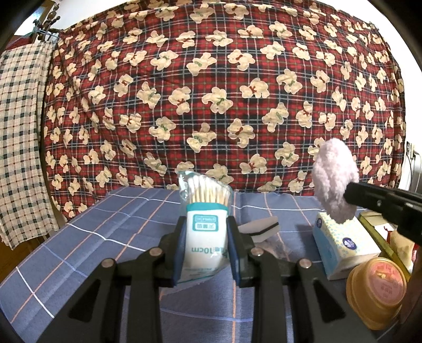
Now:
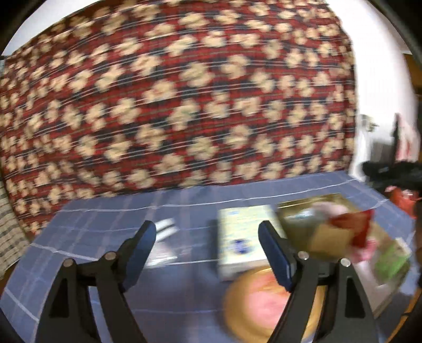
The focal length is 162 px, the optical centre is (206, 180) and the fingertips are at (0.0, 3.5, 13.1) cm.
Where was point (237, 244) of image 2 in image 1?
[347, 241]
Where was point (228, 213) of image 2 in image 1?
[329, 217]
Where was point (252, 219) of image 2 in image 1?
[348, 222]
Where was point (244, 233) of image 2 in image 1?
[348, 232]
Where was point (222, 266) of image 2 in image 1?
[335, 263]
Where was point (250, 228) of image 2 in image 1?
[350, 229]
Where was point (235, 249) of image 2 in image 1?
[348, 245]
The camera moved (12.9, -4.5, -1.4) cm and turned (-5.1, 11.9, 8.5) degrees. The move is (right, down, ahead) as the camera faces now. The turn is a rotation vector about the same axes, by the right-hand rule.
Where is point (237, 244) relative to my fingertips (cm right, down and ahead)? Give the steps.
Match in image 1: (347, 241)
Lens distortion: too large to triangulate
Depth ~ 20.6 cm
Right of the camera ~ 4.2 cm
Down from the camera ~ 8.8 cm
From the fingertips = (right, down, depth) - fingertips = (4.2, 8.8, 20.6) - (0.0, 3.5, 13.1) = (4.2, 5.3, 7.5) cm
Between the fingers? no
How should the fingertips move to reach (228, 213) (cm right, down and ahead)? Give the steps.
Match in image 1: (329, 217)
Lens distortion: too large to triangulate
Depth ~ 27.4 cm
Right of the camera ~ 3.9 cm
Down from the camera ~ 5.7 cm
From the fingertips = (right, down, depth) - fingertips = (3.9, 5.7, 27.4) - (0.0, 3.5, 13.1) = (3.9, 2.2, 14.3) cm
Between the fingers? no
